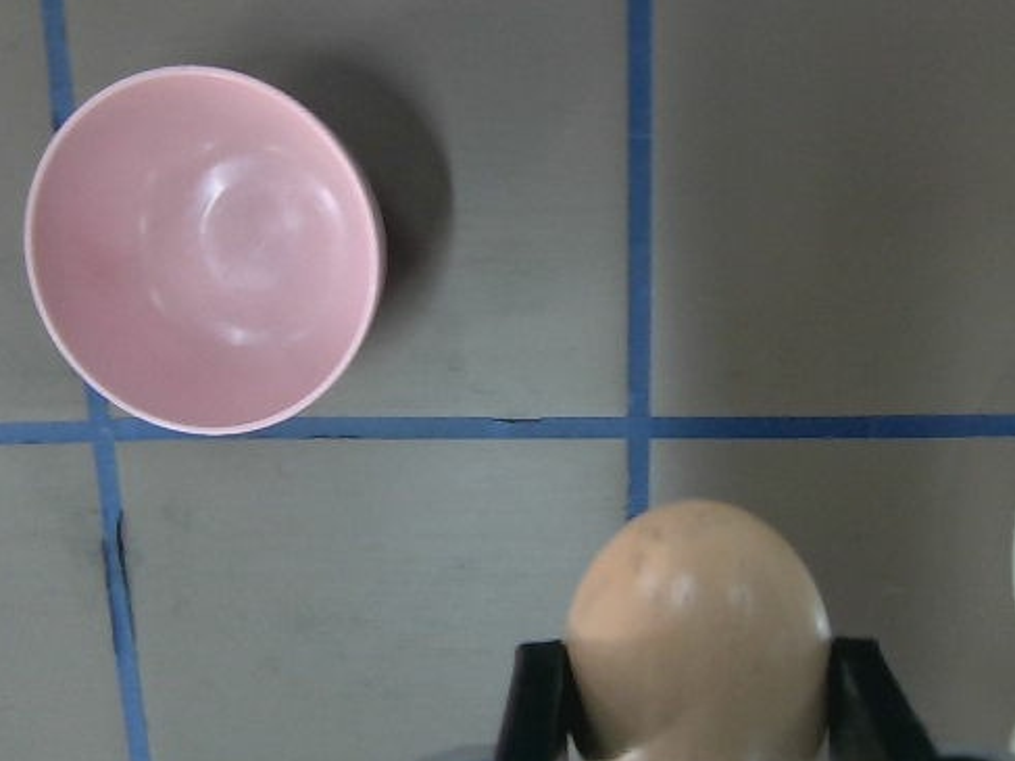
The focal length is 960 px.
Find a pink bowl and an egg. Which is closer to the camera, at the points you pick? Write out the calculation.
Pink bowl: at (205, 226), depth: about 40.5 cm
Egg: at (701, 636), depth: about 14.4 cm
Depths: 14.4 < 40.5
Answer: egg
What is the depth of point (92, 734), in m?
0.466
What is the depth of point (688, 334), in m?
0.407
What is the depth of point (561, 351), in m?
0.412
